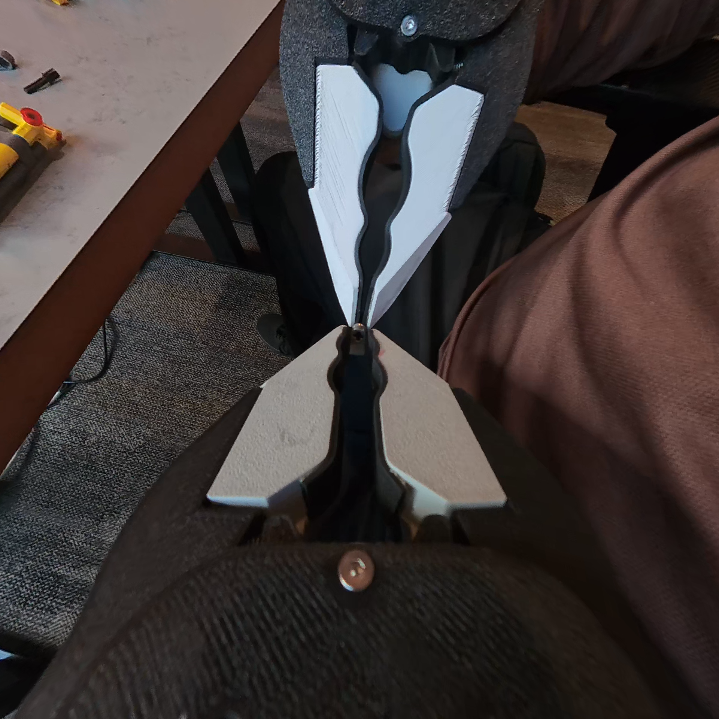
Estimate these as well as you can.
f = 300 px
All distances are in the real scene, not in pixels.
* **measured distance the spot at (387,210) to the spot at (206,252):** 908 mm
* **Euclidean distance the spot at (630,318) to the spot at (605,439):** 43 mm
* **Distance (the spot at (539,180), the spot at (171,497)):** 836 mm
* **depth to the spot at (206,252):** 982 mm
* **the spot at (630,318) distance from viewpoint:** 106 mm
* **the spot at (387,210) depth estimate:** 271 mm
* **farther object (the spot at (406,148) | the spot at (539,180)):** the spot at (539,180)
